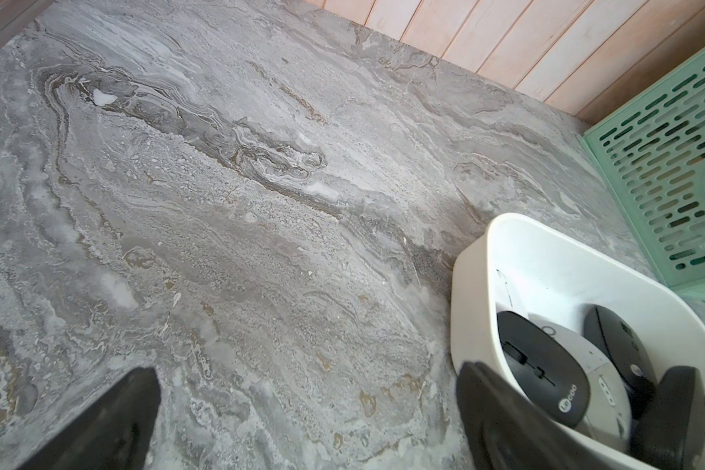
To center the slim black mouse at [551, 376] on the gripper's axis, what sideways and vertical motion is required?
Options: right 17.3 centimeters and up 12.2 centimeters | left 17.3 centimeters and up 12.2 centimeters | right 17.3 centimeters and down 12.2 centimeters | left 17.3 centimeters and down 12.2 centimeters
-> right 17.3 centimeters and down 12.2 centimeters
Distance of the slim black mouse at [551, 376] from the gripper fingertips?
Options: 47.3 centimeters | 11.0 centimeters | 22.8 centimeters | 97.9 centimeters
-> 22.8 centimeters
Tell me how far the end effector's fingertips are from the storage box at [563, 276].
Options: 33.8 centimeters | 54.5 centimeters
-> 33.8 centimeters
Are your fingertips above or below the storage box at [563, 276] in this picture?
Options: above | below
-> below
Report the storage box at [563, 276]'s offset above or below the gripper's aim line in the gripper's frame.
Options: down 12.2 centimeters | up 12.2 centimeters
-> down 12.2 centimeters
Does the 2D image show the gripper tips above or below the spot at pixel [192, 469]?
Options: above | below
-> above
